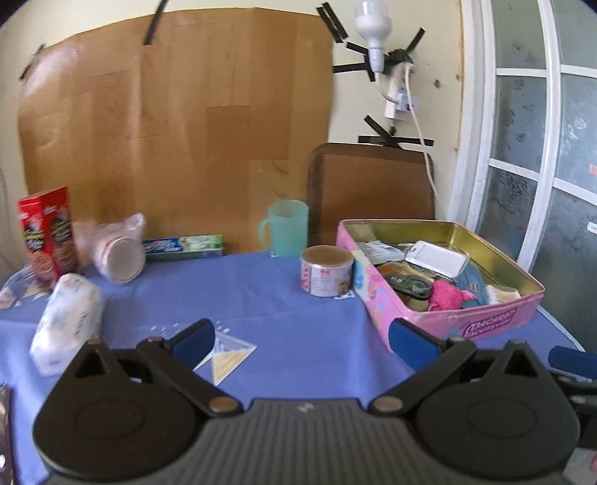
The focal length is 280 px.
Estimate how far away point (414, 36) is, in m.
0.485
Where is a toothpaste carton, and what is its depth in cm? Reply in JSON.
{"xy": [183, 246], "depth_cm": 50.3}
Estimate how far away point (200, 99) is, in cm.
44.6
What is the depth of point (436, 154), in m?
0.643
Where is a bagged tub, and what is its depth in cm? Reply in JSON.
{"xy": [119, 254], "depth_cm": 39.4}
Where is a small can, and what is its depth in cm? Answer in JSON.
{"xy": [326, 270], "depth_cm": 39.1}
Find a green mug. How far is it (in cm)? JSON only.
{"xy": [285, 227], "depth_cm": 51.4}
